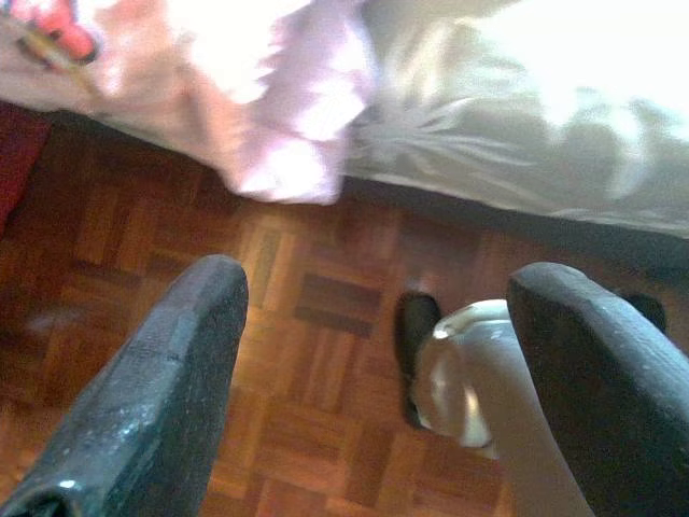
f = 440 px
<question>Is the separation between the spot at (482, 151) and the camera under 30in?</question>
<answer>yes</answer>
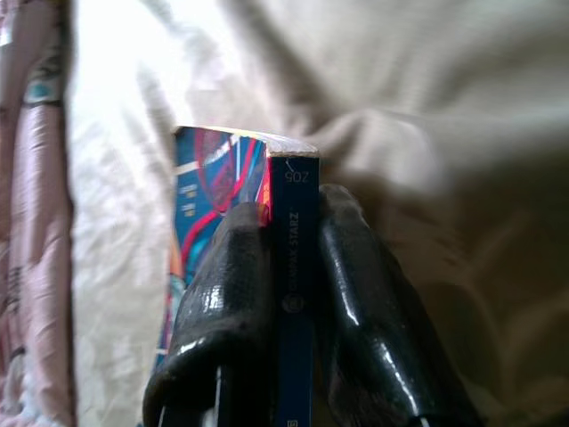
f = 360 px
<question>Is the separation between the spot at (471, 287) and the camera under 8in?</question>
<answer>yes</answer>
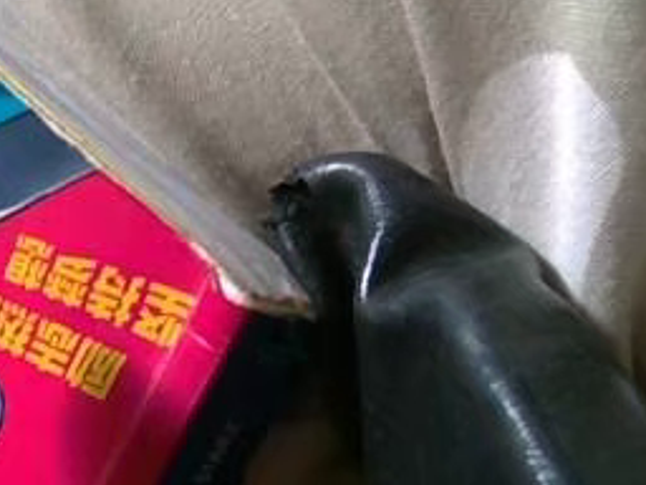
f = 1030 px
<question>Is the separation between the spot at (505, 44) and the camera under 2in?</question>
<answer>no</answer>
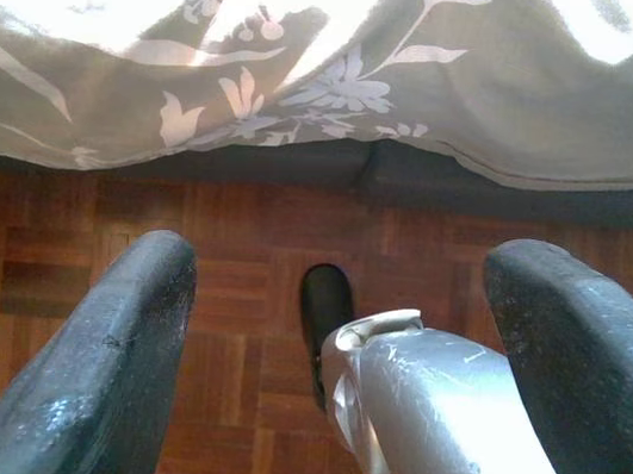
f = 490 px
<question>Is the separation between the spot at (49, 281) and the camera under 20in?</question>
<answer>no</answer>
